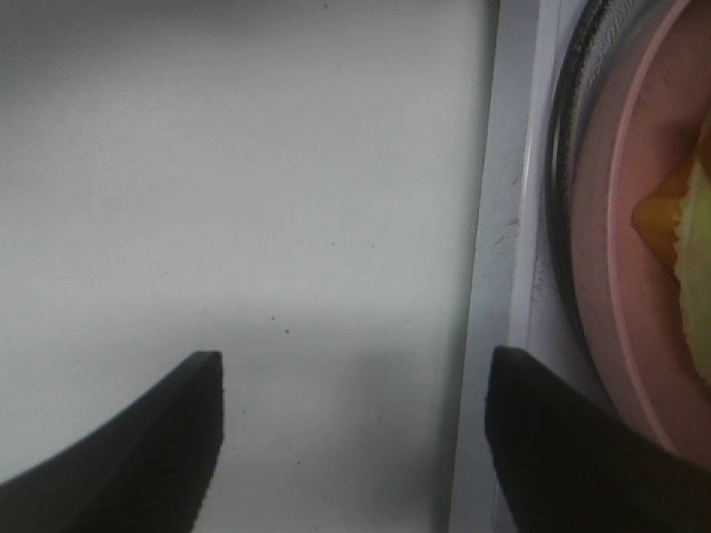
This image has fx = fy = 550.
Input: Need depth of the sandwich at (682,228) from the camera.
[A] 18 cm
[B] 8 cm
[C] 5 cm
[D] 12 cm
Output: A
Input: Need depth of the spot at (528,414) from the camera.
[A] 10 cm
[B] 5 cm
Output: A
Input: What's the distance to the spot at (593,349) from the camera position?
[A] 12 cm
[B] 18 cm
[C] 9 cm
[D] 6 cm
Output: B
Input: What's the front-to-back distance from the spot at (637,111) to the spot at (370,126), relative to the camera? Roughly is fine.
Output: 3 cm.
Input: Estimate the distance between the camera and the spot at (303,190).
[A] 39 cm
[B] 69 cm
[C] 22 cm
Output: C
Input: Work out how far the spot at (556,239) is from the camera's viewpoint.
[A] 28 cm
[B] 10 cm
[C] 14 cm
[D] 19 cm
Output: D
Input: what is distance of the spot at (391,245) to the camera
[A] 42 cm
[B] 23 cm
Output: B
